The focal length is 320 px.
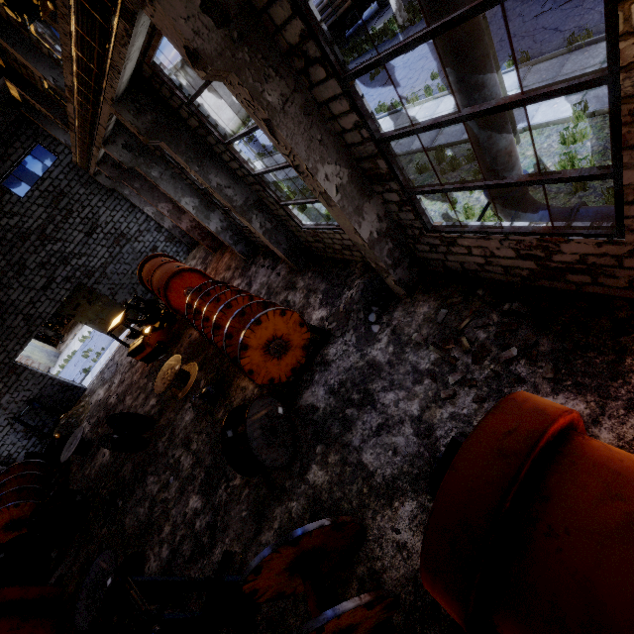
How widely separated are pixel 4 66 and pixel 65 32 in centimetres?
1082

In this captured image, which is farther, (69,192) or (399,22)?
(399,22)

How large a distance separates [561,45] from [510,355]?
10546 mm

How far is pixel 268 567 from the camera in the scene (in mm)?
4328

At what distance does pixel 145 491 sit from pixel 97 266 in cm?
1430

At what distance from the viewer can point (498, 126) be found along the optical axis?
4.79 m

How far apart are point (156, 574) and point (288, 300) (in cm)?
805

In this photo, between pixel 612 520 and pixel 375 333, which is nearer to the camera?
pixel 612 520

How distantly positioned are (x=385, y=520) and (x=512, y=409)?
11.0ft

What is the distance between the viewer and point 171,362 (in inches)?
477

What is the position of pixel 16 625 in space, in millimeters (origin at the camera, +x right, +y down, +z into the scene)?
(-8099, 8312, 8539)

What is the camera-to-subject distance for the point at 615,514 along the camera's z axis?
7.65 ft

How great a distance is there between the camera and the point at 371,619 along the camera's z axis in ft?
13.8

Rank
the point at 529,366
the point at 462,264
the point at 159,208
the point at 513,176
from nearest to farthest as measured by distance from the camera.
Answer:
the point at 513,176, the point at 529,366, the point at 462,264, the point at 159,208

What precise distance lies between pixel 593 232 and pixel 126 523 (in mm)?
13196

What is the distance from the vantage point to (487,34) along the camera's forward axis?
6.78m

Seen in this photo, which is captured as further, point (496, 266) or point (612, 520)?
point (496, 266)

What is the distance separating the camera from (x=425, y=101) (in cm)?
1281

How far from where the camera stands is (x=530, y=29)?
1095cm

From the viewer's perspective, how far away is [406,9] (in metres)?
20.7

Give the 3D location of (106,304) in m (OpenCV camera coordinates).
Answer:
(-13.20, -0.78, 19.88)

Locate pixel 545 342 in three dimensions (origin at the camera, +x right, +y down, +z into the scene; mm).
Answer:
(3720, 412, 5164)

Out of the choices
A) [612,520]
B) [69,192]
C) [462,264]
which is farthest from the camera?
[69,192]
